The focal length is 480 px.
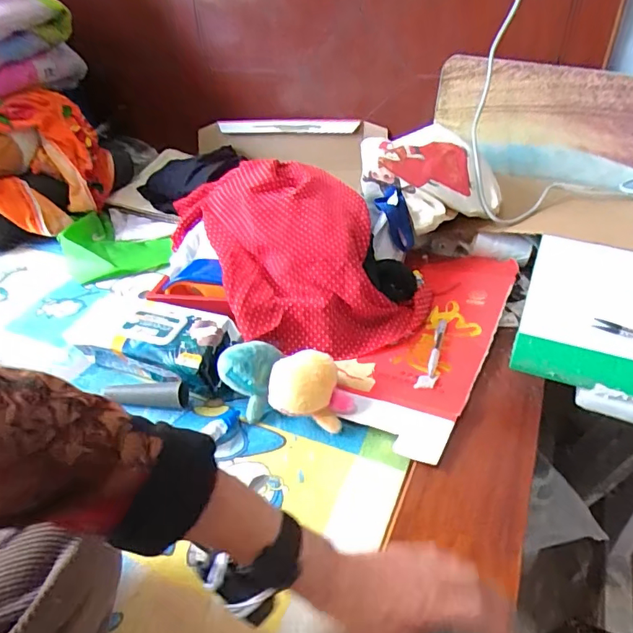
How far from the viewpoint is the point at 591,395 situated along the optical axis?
570 mm

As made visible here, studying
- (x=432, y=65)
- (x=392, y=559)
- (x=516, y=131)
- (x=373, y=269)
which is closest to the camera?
(x=392, y=559)

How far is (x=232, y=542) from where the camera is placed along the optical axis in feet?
1.196

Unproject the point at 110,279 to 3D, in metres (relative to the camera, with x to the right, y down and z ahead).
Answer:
(-0.381, -0.069, 0.891)

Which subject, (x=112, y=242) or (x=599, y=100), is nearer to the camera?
(x=599, y=100)

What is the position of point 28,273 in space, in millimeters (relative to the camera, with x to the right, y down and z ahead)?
(-565, -85, 944)

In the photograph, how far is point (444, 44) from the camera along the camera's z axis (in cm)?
109.5

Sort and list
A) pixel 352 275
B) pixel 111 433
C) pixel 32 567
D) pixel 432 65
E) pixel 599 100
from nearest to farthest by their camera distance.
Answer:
pixel 111 433 < pixel 32 567 < pixel 352 275 < pixel 599 100 < pixel 432 65

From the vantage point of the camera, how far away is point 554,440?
1133mm

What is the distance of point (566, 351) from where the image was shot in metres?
0.577

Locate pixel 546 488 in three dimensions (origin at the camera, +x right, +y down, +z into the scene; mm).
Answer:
(374, 281, 782)

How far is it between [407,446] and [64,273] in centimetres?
71.6

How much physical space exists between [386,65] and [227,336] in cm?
87.0

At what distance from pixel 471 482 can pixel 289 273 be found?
383 millimetres

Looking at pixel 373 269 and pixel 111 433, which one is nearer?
pixel 111 433

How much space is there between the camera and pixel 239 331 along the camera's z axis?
0.698 meters

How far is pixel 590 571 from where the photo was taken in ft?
3.299

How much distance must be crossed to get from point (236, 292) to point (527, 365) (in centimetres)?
40.9

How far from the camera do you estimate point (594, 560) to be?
1.008 meters

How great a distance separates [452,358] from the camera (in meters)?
0.679

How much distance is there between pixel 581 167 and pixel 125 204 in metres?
0.975

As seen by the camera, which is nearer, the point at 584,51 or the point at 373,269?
the point at 373,269

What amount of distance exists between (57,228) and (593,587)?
1.342m
